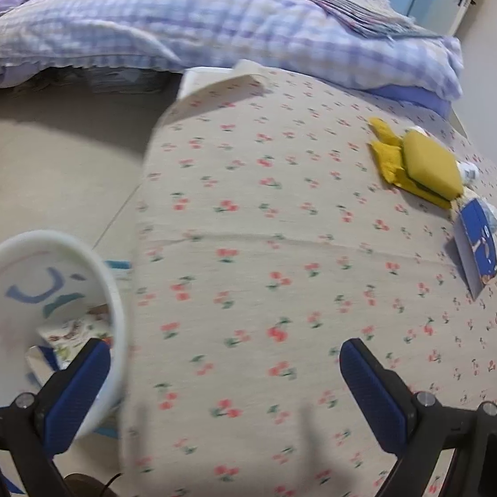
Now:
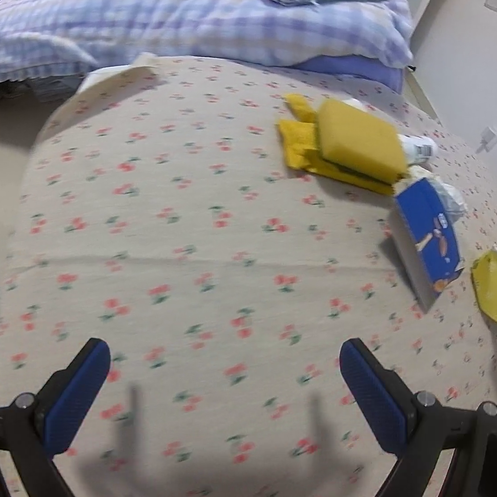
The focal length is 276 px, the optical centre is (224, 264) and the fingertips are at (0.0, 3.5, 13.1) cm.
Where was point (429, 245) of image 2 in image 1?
[479, 249]
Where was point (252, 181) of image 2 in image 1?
[360, 189]
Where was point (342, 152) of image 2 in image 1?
[424, 174]
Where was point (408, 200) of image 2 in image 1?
[467, 214]
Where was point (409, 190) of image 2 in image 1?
[467, 207]
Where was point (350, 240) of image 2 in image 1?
[426, 241]
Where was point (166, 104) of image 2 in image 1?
[280, 112]
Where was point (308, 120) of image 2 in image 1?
[392, 144]
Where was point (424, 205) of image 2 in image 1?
[476, 219]
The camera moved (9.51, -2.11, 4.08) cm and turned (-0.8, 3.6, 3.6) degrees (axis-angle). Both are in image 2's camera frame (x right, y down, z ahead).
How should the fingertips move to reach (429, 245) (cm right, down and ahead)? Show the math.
Same point in image 1: (479, 249)
Lens distortion: too large to triangulate
Depth ≈ 17.5 cm
Right of the camera ≈ 16.4 cm
Down from the camera ≈ -1.5 cm
Offset = (right, down, depth) − fingertips = (16.4, -1.5, 17.5) − (0.0, 3.5, 13.1) = (16.4, -5.0, 4.4) cm
Between the fingers? no
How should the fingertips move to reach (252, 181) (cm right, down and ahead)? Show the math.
Same point in image 1: (360, 189)
Lens distortion: too large to triangulate
Depth ≈ 21.5 cm
Right of the camera ≈ 2.2 cm
Down from the camera ≈ -6.7 cm
Offset = (right, down, depth) − fingertips = (2.2, -6.7, 21.5) − (0.0, 3.5, 13.1) = (2.2, -10.2, 8.4) cm
Between the fingers? no
